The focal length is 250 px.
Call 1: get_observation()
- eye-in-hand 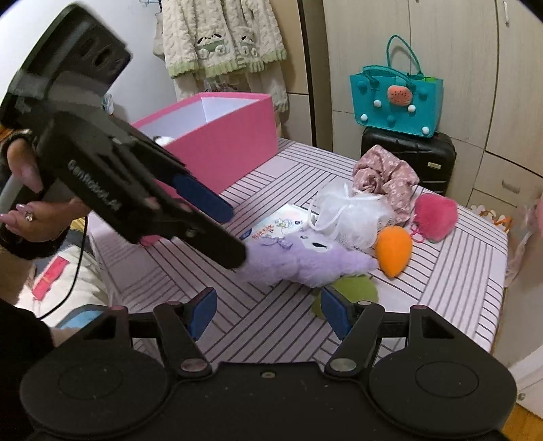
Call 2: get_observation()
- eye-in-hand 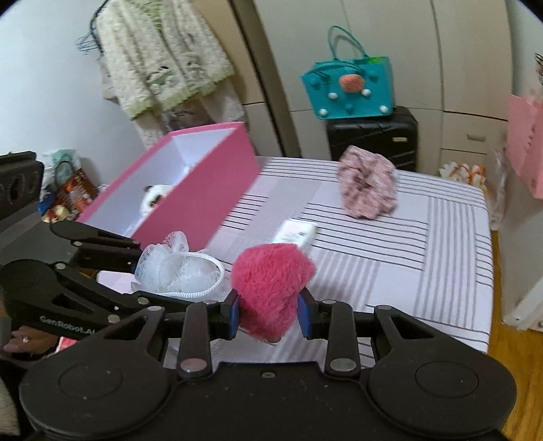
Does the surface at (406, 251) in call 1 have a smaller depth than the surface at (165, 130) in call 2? yes
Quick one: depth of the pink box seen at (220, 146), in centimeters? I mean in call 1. 33.2 centimetres
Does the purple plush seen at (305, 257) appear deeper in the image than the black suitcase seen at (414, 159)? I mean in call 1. no
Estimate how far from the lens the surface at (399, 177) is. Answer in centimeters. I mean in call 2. 36.2 centimetres
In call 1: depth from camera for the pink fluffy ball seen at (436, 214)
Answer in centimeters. 23.9 centimetres
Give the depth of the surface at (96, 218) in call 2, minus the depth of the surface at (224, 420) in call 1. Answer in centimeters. 34.5 centimetres
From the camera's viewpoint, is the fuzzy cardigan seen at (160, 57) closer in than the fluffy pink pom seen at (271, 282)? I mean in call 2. no
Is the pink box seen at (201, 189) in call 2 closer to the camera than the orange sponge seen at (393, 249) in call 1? no
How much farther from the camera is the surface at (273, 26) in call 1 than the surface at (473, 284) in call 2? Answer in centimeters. 64.8 centimetres
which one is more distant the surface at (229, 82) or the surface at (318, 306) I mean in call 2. the surface at (229, 82)
